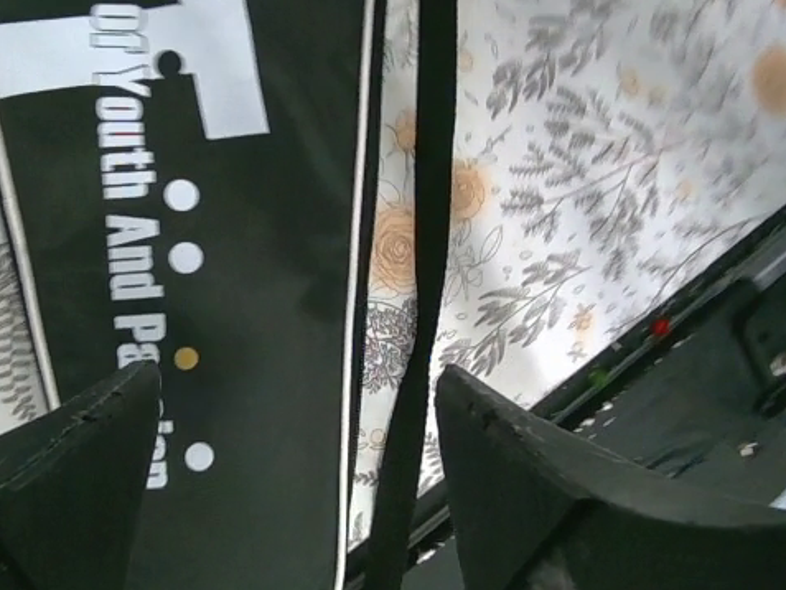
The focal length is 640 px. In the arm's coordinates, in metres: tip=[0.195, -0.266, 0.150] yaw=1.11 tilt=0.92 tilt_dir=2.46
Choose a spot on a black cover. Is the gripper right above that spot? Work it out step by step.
Black cover: at (246, 318)
Where the gripper would land: (218, 349)
Gap right in the picture ≈ 0.011 m
Gap up in the picture ≈ 0.012 m
Picture right, in the arm's axes = (cos(yaw), sin(yaw)) = (cos(1.11), sin(1.11)) = (0.445, 0.896)
Picture up, in the arm's axes = (-sin(yaw), cos(yaw)) = (-0.896, 0.445)
Move = gap right × picture right + gap up × picture up = 0.011 × (0.445, 0.896) + 0.012 × (-0.896, 0.445) = (-0.006, 0.015) m
Target = tip + move = (0.195, -0.266) + (-0.006, 0.015) = (0.189, -0.251) m
Distance to move = √((-0.006)² + 0.015²) = 0.016 m
Lined up (within 0.02 m)? 0.016 < 0.02, so yes
